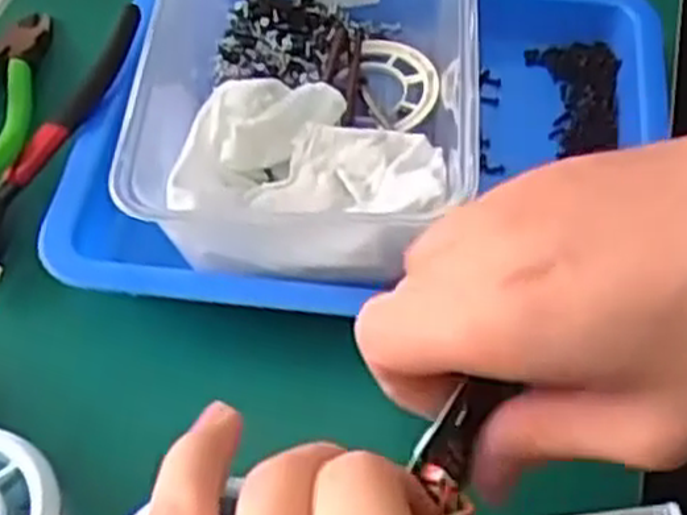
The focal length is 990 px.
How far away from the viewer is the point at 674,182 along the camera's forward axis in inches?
9.39

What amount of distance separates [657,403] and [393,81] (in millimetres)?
211

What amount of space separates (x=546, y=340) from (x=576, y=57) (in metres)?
0.215

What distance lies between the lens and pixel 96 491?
382 millimetres

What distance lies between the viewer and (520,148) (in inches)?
15.44

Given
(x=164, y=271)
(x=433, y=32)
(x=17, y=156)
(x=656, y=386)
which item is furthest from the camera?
(x=433, y=32)

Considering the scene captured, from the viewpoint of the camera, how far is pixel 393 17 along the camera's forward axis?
1.393 ft

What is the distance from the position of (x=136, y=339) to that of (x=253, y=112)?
3.67 inches

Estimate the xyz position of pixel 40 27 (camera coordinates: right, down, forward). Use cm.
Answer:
(-13.2, -10.1, 43.7)

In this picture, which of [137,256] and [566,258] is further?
[137,256]

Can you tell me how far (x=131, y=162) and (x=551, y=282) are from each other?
0.148 meters

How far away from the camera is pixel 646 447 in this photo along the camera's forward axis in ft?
0.795

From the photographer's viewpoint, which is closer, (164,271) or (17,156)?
(164,271)

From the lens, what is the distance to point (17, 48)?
1.412ft

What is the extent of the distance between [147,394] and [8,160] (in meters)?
0.100

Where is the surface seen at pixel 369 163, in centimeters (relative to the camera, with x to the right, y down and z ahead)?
(0.9, -3.3, 35.1)

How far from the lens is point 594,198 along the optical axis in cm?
23.9

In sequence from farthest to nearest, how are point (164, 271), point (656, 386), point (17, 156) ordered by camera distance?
point (17, 156), point (164, 271), point (656, 386)

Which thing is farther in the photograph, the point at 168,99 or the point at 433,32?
the point at 433,32

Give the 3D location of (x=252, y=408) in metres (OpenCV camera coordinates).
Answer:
(-0.033, 0.056, 0.373)

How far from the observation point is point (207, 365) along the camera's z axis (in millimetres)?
369

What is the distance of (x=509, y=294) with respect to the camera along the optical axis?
0.237 metres

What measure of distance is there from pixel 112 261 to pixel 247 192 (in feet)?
0.176
